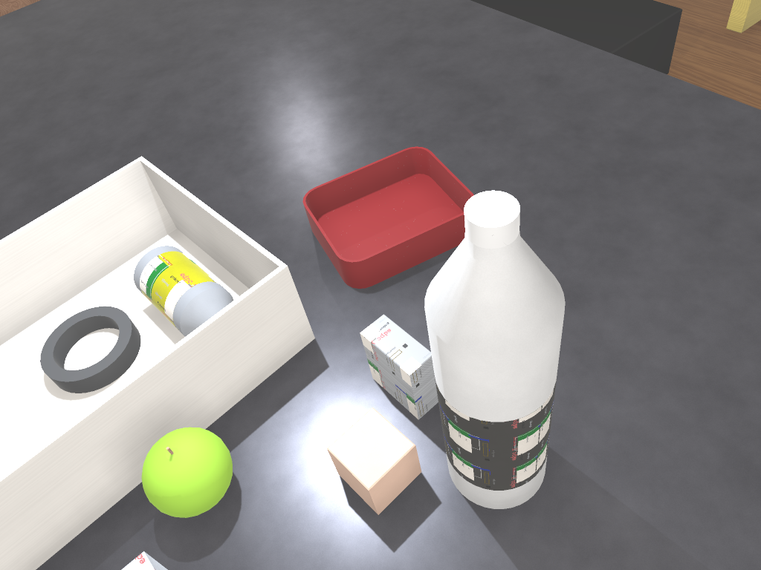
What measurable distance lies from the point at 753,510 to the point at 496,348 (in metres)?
0.314

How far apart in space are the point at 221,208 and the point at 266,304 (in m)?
0.311

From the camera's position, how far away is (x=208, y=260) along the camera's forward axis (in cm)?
79.8

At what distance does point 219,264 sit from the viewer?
789 millimetres

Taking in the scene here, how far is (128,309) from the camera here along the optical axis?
76.0cm

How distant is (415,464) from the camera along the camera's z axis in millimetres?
550

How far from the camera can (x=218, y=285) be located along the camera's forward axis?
2.265ft

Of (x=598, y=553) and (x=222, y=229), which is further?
(x=222, y=229)

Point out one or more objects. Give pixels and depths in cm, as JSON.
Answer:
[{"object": "tray", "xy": [388, 216], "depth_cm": 80.2}, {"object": "block", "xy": [375, 460], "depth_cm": 52.4}]

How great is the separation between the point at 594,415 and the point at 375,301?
266mm

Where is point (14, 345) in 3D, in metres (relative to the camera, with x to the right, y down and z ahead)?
(-0.443, 0.073, 0.748)

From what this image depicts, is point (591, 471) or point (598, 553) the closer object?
point (598, 553)

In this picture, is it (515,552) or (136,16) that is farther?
(136,16)

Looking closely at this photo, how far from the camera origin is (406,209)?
0.806 m

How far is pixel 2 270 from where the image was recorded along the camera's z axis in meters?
0.709

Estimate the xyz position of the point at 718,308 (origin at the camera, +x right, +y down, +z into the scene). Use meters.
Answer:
(0.350, 0.024, 0.639)

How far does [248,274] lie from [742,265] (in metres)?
0.546

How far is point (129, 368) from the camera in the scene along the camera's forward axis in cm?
69.8
